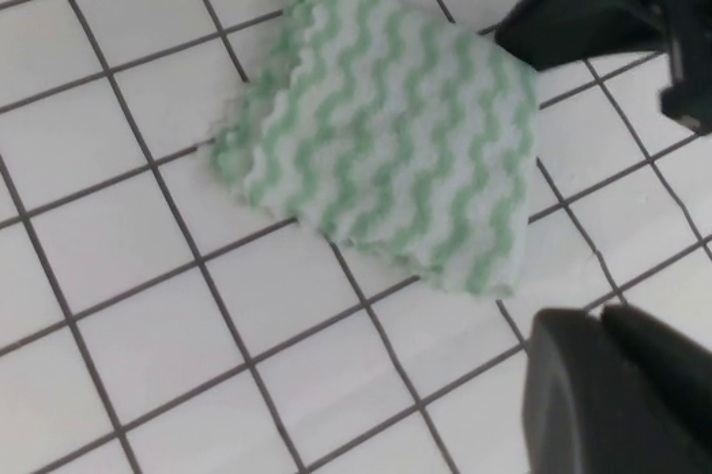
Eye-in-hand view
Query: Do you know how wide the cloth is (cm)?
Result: about 11.6 centimetres
